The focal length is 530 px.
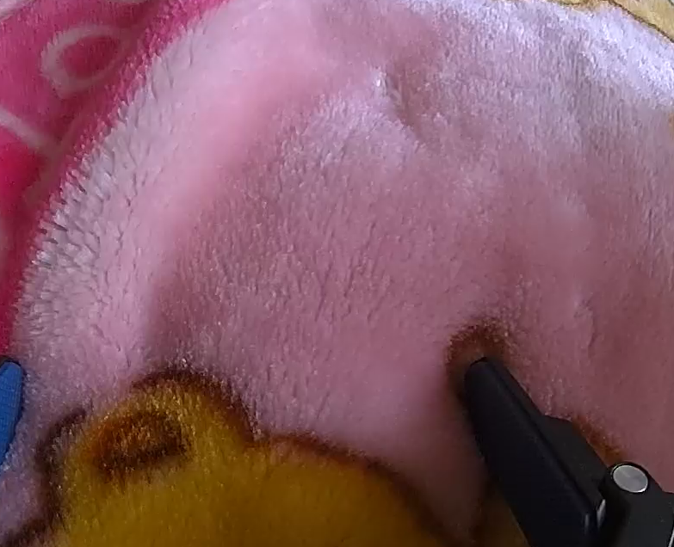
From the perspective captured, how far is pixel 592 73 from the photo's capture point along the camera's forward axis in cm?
17.5

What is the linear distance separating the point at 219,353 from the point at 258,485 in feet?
0.086

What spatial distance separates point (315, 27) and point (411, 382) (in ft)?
0.376

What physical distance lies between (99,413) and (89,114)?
0.072 metres

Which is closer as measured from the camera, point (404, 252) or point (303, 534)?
point (303, 534)

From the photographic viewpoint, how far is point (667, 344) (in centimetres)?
11.2

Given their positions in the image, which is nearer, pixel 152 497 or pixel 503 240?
pixel 152 497

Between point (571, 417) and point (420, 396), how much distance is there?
0.110 feet

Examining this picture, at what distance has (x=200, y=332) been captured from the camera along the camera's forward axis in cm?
9.9

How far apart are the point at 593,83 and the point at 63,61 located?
0.599 feet

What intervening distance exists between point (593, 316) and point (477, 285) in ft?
0.101

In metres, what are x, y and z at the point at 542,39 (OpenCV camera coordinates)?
(0.085, -0.089, 0.185)

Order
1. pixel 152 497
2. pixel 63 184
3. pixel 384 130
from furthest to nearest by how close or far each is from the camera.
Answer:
pixel 384 130 > pixel 63 184 > pixel 152 497

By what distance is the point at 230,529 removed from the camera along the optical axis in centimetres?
8.0

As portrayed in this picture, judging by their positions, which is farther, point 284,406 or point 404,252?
point 404,252

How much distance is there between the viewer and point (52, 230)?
99 millimetres

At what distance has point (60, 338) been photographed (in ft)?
0.299

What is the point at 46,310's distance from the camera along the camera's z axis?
92 mm

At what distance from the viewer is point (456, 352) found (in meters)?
0.103

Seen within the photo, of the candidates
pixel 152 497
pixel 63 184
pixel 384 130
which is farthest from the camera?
pixel 384 130

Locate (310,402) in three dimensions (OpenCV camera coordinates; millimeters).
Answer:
(-4, 23, 94)

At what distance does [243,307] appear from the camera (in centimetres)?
10.3

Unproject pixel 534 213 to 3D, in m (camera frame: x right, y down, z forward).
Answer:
(0.051, -0.014, 0.129)
